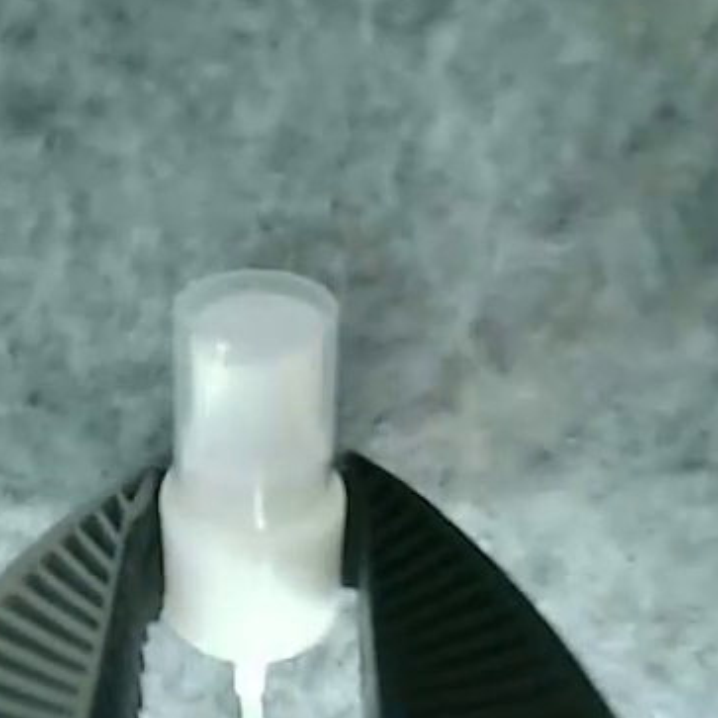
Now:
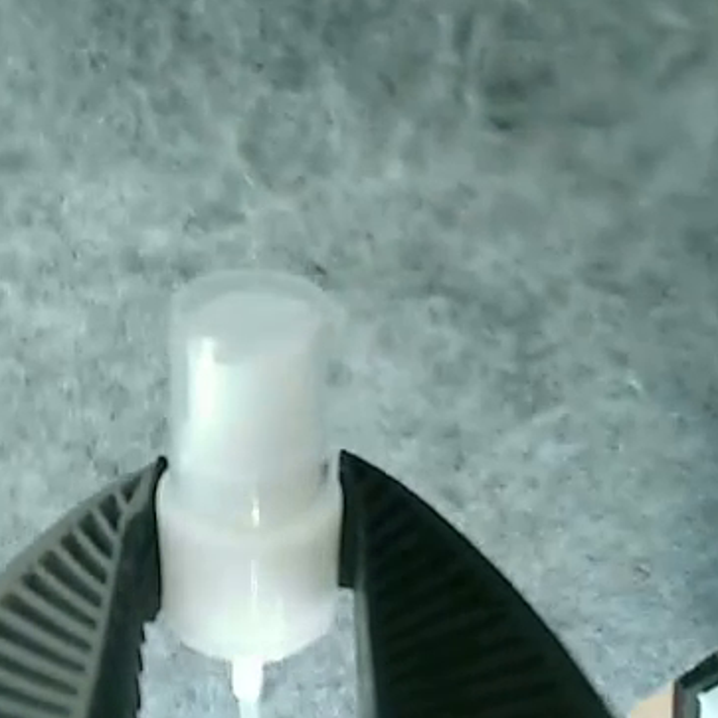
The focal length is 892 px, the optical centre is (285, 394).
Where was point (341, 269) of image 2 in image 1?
[562, 459]
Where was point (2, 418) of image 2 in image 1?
hidden
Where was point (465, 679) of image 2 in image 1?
on the gripper
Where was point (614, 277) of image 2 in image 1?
out of view
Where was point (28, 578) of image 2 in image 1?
on the gripper
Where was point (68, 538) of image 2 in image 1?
on the gripper
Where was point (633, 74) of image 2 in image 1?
out of view
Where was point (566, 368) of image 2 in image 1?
out of view
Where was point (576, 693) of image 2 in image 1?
on the gripper
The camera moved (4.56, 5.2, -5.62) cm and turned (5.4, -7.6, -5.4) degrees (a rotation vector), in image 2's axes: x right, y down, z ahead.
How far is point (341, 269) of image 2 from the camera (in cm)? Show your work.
Same point in image 1: (562, 459)
Lens distortion: small
With the camera's turn undone = (562, 459) rotated by (-5.4, 7.6, 5.4) degrees = (691, 584)
Disparity in x = 691 - 341 = 350 px
Pixels from centre = 691 - 285 = 406 px
Depth = (focal length * move right - pixels from centre * move ahead) / disparity = (892 * 4.56 - 406 * (-5.62)) / 350 = (4067.52 - (-2281.72)) / 350 = 6349.24 / 350 = 18.1 cm
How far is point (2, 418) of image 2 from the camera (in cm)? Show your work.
Same point in image 1: hidden, so can't triangulate
Depth: about 19.3 cm
